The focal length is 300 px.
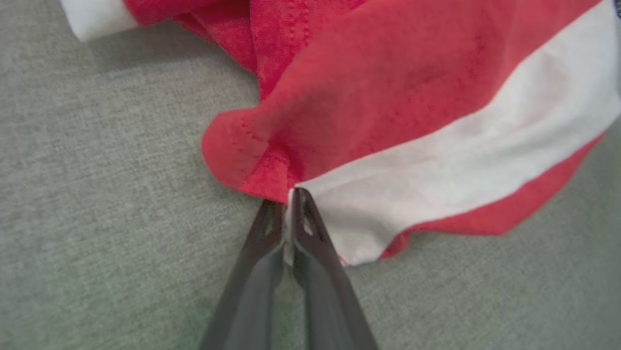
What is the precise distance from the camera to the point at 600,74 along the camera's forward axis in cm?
9.8

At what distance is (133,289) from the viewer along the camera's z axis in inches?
2.96

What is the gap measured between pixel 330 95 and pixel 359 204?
1.33 inches

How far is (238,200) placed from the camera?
0.095m

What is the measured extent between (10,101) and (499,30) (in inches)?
5.67

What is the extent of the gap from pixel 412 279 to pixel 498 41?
3.14 inches

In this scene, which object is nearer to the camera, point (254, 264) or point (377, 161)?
point (254, 264)

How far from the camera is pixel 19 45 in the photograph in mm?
88

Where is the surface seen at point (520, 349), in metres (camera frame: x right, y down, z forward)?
(0.082, 0.068, 0.120)

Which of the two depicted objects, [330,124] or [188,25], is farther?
[188,25]

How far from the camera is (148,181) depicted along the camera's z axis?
0.087 meters

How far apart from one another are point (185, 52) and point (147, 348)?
0.099 metres

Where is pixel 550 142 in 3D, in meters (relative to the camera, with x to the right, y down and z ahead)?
(0.071, -0.010, 0.094)

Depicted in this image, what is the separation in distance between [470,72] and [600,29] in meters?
0.055

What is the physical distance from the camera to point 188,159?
0.094m

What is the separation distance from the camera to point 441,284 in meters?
0.115

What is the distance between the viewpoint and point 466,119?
0.095 meters

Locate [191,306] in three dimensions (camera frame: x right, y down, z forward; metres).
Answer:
(-0.033, 0.037, 0.079)

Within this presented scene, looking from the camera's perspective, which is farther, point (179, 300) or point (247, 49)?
point (247, 49)

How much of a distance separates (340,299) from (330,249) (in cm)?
1.5

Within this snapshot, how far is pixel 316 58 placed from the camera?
79 millimetres
